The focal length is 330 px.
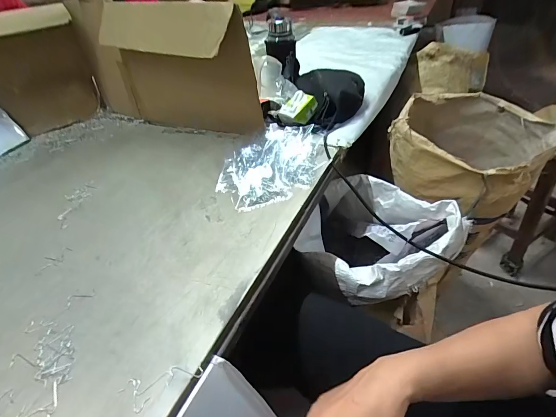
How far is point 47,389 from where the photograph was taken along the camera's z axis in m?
0.340

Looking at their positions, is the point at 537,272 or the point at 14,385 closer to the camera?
the point at 14,385

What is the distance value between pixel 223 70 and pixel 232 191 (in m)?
0.216

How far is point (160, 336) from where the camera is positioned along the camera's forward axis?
37.5 centimetres

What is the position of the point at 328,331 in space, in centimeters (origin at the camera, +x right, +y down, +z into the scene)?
(7.9, 19.5, 53.1)

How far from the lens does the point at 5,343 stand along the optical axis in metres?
0.387

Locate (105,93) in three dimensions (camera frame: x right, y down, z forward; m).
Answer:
(-0.471, -0.314, 0.913)

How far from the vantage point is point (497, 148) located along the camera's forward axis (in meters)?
1.016

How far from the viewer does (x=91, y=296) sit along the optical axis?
1.401 ft

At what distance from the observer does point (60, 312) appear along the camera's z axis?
0.412m

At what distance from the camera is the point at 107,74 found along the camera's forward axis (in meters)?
0.861

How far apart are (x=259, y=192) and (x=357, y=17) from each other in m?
2.012

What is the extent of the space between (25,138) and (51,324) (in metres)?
0.610

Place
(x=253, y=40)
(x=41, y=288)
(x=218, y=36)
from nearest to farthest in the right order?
(x=41, y=288)
(x=218, y=36)
(x=253, y=40)

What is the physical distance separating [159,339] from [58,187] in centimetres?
43.9

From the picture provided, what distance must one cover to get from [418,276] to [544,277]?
3.951 ft

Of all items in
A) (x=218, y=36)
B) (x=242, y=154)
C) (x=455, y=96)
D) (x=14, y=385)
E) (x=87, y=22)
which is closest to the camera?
(x=14, y=385)

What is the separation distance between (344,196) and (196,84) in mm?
408

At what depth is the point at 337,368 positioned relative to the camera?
0.531m

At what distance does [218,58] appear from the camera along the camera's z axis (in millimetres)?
558

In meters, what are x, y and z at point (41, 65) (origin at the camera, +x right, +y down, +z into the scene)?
(-0.571, -0.345, 0.806)

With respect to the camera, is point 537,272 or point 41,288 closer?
point 41,288

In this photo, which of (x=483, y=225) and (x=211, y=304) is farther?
(x=483, y=225)
